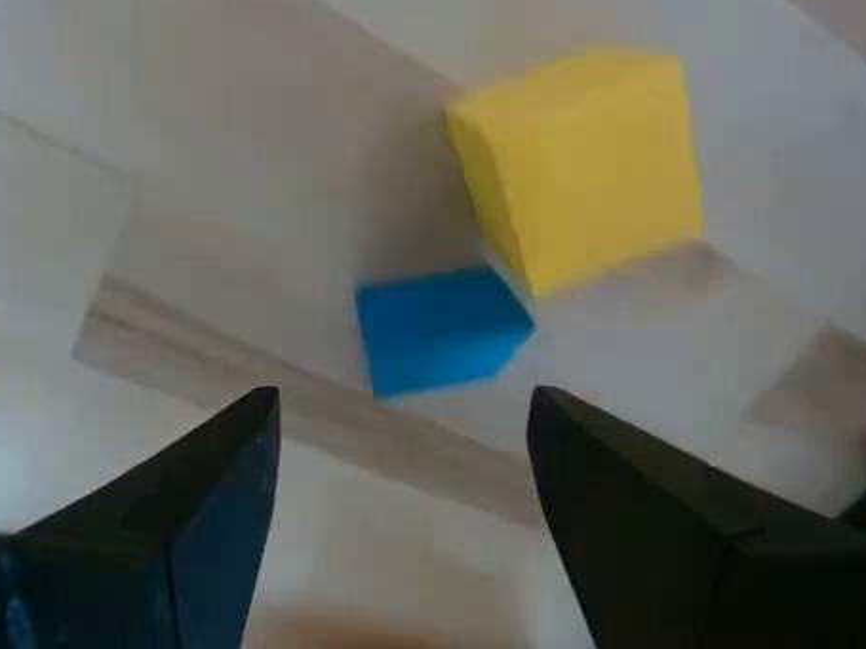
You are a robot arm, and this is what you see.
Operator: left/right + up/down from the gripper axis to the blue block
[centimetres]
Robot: right: 1.1 centimeters, up: 0.7 centimeters
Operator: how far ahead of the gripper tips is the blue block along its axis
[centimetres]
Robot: ~2.6 centimeters
